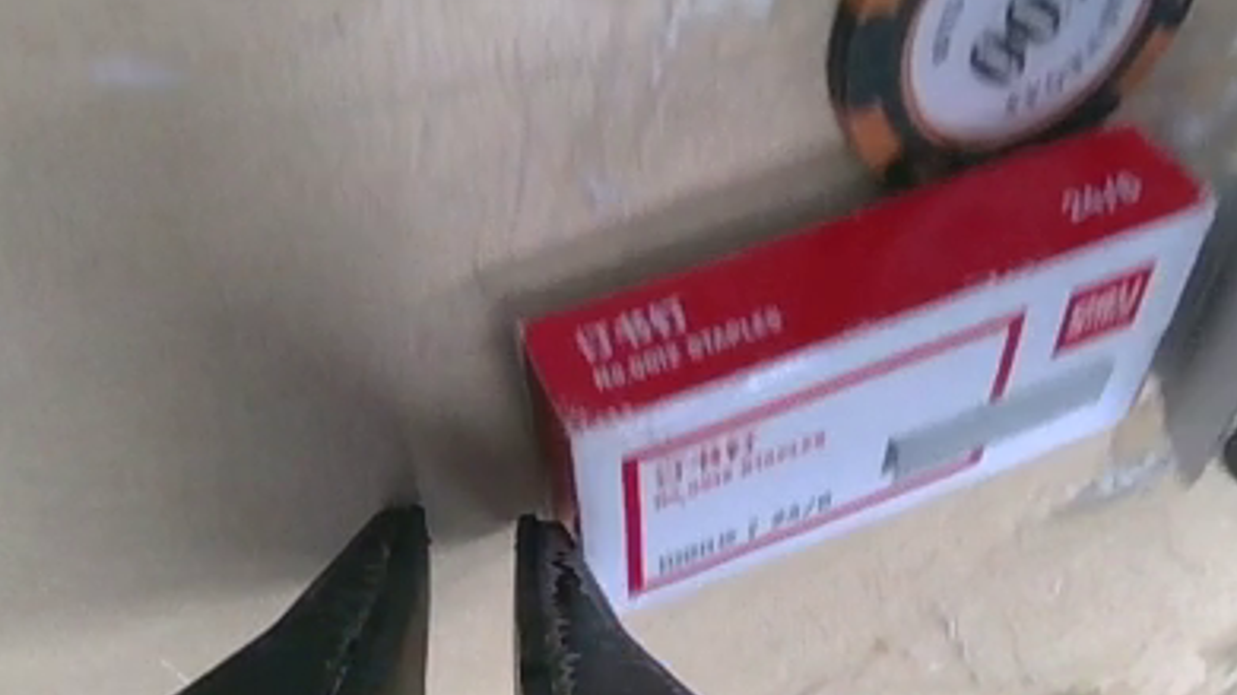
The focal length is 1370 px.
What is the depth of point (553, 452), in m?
0.137
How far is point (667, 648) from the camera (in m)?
0.187
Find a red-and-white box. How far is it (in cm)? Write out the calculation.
Position in the image: (842, 369)
Edge pixels: (556, 472), (1198, 252)
Size in pixels = √((1198 − 556)² + (472 − 252)²) = 679 px
True size ≈ 6.9 cm
Depth = focal length × true size ÷ size in pixels = 1370 × 6.9 ÷ 679 = 13.9 cm
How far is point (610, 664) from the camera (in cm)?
9.9
